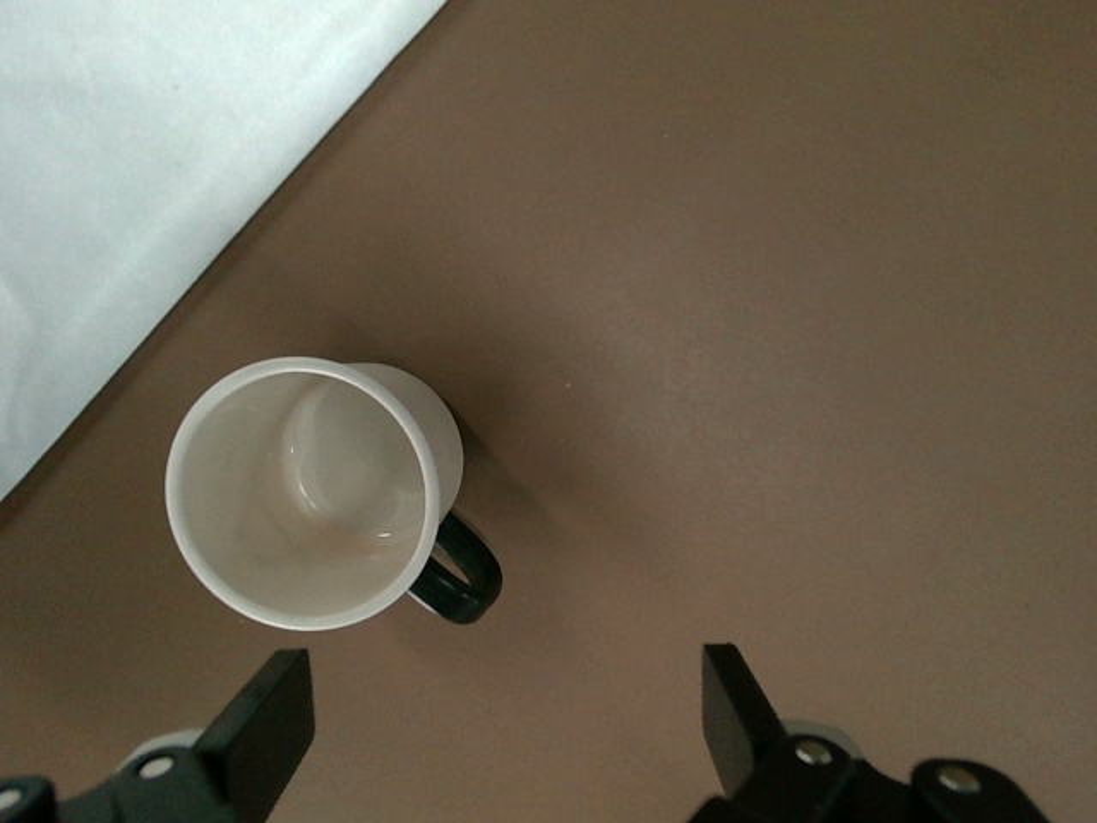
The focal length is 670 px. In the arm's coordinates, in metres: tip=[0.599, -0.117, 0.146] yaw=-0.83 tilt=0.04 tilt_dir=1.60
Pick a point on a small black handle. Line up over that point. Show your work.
Small black handle: at (485, 578)
Where the gripper would land: (535, 512)
Gap right in the image: about -0.018 m
Gap up in the image: about -0.015 m
Image right, in the arm's axes = (cos(yaw), sin(yaw)) = (cos(-0.83), sin(-0.83)) = (0.675, -0.738)
Image up, in the arm's axes = (-sin(yaw), cos(yaw)) = (0.738, 0.675)
Move = gap right * image right + gap up * image up = -0.018 * (0.675, -0.738) + (-0.015) * (0.738, 0.675) = (-0.023, 0.003) m
Target = tip + move = (0.599, -0.117) + (-0.023, 0.003) = (0.576, -0.114) m
Length of the move = sqrt((-0.023)^2 + 0.003^2) = 0.023 m
Lined up before moving (within 0.02 m)? 0.023 >= 0.02, so no
